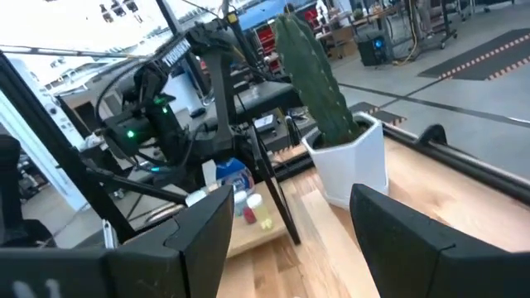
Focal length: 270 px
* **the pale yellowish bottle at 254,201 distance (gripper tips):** 350 millimeters
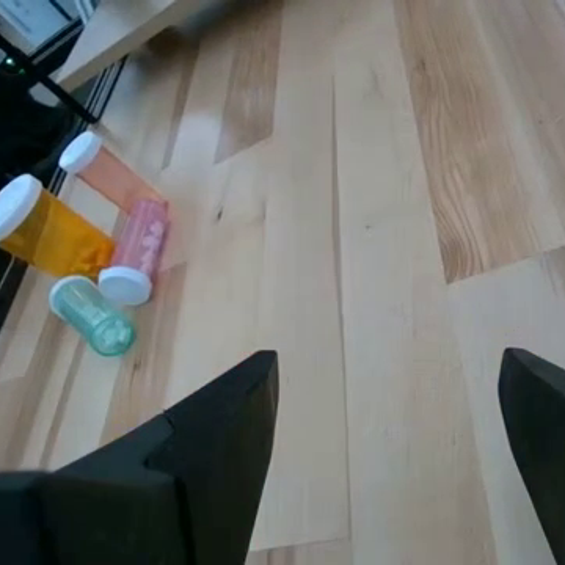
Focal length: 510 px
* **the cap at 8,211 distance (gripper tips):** 259 millimeters
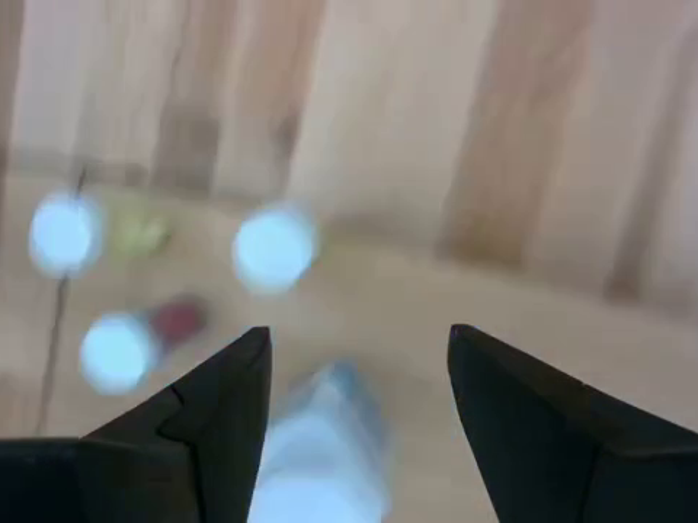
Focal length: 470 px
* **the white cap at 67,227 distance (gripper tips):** 120 millimeters
